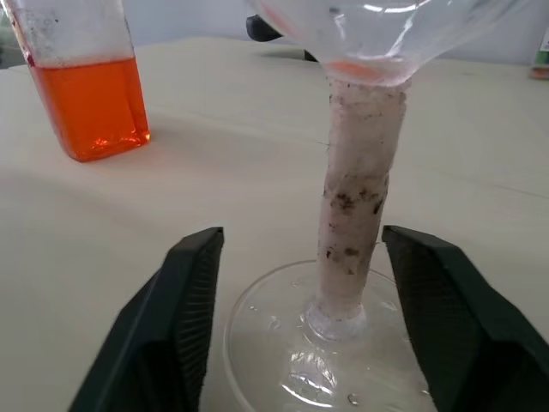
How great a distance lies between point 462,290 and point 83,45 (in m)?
0.238

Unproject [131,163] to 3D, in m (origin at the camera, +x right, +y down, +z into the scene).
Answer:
(-0.092, -0.028, 0.222)

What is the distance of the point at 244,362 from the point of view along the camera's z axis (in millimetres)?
95

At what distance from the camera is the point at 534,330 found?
0.060 meters

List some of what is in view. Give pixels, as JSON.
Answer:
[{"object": "wine glass", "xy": [360, 215]}]

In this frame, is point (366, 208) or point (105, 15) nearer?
point (366, 208)

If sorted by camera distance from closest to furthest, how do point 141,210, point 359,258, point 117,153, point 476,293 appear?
point 476,293 → point 359,258 → point 141,210 → point 117,153

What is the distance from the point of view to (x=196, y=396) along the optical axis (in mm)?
71

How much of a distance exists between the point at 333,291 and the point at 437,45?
2.51 inches

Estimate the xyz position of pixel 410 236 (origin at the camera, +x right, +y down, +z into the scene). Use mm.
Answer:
(34, 7, 83)

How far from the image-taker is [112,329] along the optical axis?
6.3 cm

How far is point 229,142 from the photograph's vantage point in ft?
0.804

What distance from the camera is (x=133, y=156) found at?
0.756ft

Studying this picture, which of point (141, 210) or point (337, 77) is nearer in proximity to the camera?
point (337, 77)

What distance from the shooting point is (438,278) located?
7.0 cm

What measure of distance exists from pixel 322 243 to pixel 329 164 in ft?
0.071

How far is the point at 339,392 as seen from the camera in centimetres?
8.8

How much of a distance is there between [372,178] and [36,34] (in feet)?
0.722
